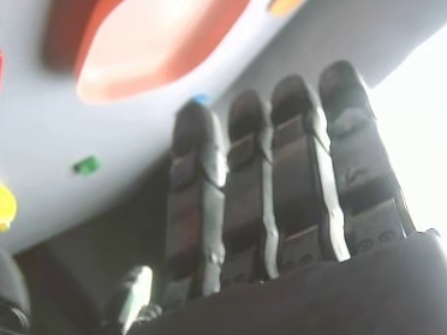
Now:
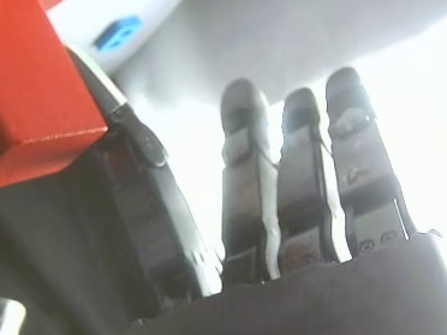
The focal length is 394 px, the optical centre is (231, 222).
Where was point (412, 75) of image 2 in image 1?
[386, 109]
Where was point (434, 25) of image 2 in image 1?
[392, 76]
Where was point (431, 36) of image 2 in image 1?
[392, 83]
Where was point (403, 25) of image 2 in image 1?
[373, 79]
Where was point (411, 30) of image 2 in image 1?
[379, 81]
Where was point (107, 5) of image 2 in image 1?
[191, 86]
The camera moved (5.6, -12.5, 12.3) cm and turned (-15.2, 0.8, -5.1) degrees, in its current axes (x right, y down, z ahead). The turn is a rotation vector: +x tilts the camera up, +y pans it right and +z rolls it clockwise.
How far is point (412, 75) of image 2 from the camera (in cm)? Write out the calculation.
Same point in image 1: (386, 109)
Lens distortion: small
With the camera's turn undone = (386, 109) rotated by (15.2, -0.8, 5.1) degrees = (413, 1)
Shift in y = 1 - 75 = -74 px
Pixels from centre = 1 - 222 = -221 px
Depth = (focal length * move down - pixels from centre * move ahead) / shift = (394 * (-12.5) - (-221) * 12.3) / (-74) = (-4925 - (-2718.3)) / (-74) = -2206.7 / (-74) = 29.8 cm
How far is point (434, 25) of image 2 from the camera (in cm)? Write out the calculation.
Same point in image 1: (392, 76)
Lens distortion: small
With the camera's turn undone = (392, 76) rotated by (15.2, -0.8, 5.1) degrees = (427, -40)
Shift in y = -40 - 25 = -65 px
Pixels from centre = -40 - 222 = -262 px
Depth = (focal length * move down - pixels from centre * move ahead) / shift = (394 * (-12.5) - (-262) * 12.3) / (-65) = (-4925 - (-3222.6)) / (-65) = -1702.4 / (-65) = 26.2 cm
